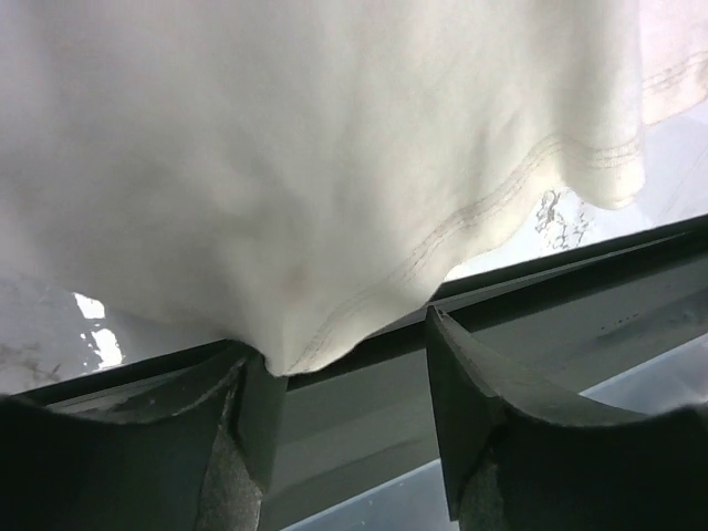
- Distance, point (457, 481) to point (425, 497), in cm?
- They're about 21.3 cm apart.
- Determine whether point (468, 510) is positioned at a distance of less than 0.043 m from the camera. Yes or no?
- no
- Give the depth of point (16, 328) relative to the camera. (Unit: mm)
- It's roughly 89 mm from the lens.
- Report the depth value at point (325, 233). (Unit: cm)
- 10.3 cm or so.
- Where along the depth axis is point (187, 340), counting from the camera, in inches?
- Depth: 4.4 in.
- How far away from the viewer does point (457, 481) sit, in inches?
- About 4.3 in from the camera.
